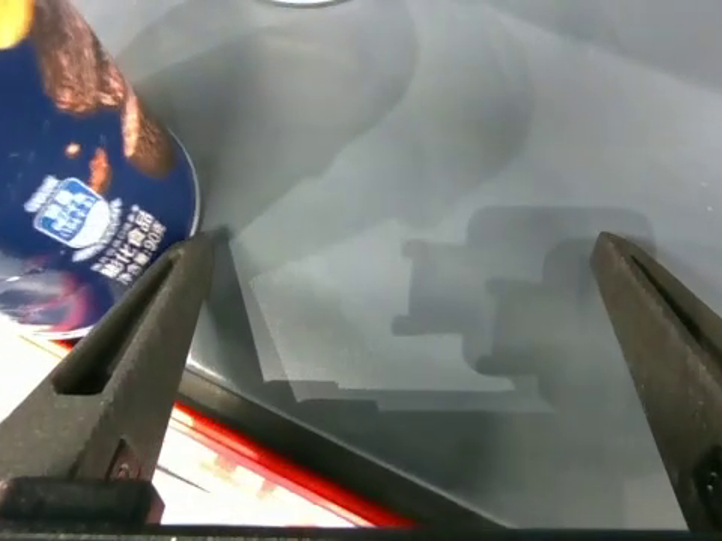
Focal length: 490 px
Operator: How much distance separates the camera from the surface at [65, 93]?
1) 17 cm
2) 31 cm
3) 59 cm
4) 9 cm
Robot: 4
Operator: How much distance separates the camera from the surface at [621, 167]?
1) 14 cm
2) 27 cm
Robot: 1
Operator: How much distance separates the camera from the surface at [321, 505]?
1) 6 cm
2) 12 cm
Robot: 2
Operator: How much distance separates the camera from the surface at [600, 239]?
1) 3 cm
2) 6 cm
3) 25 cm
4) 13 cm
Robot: 4
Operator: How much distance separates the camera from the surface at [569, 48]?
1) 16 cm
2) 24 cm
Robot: 1
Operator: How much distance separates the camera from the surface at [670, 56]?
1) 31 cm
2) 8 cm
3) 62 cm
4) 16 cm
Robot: 4
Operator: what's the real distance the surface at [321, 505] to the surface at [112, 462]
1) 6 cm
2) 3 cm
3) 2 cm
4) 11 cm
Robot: 1
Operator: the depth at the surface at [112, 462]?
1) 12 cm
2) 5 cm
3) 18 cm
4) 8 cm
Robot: 4
